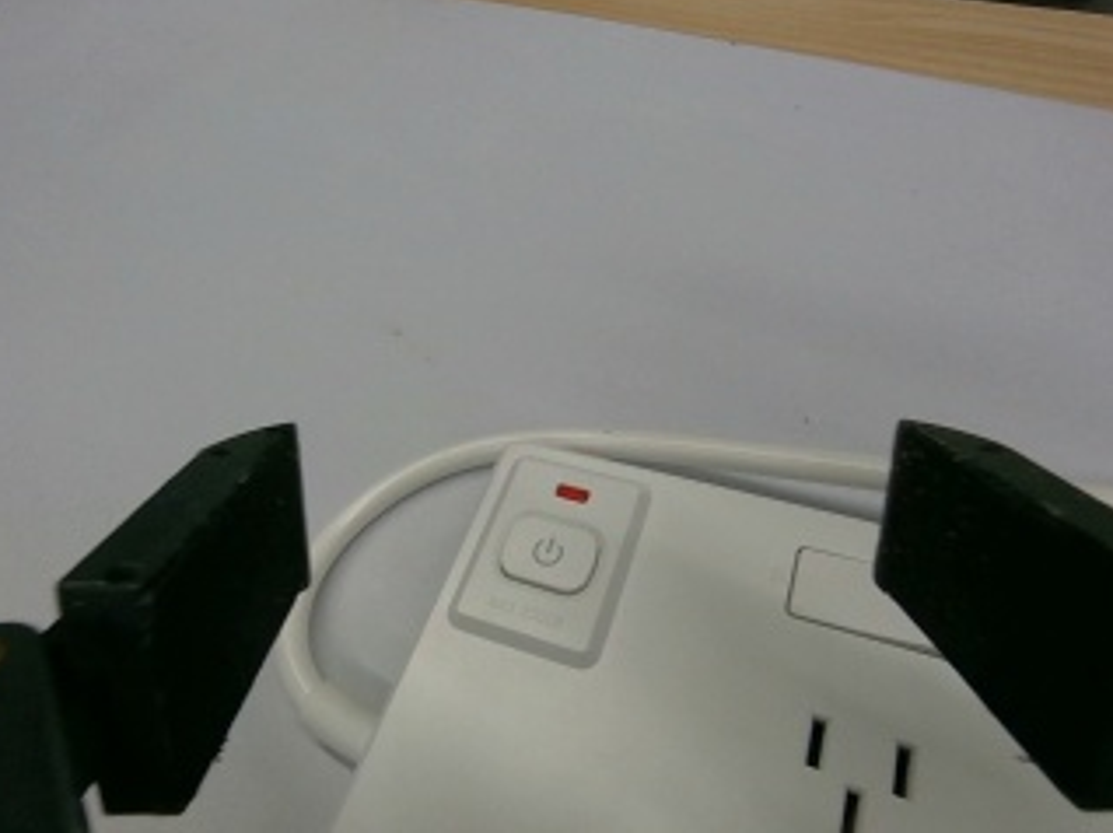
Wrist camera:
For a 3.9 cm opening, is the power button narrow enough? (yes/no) yes
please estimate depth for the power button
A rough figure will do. approximately 15 cm
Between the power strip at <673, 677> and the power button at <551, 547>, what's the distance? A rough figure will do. approximately 3 cm
